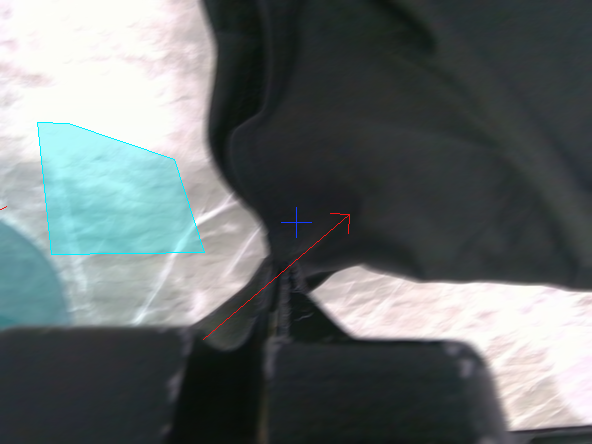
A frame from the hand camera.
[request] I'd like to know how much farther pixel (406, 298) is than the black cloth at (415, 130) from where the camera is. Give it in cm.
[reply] That's about 6.1 cm.
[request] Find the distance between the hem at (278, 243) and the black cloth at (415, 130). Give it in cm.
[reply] They're about 8.9 cm apart.
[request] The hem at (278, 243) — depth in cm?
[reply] Looks like 18.7 cm.
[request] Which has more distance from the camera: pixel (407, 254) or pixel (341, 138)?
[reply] That would be pixel (407, 254).
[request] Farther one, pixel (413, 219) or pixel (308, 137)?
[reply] Pixel (413, 219) is farther.
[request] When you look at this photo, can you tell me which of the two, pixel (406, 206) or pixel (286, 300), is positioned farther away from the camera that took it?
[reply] Pixel (406, 206), it's more distant.
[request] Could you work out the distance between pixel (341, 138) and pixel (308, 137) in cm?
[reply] approx 1.6 cm
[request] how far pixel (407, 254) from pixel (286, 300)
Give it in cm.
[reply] Looks like 13.7 cm.
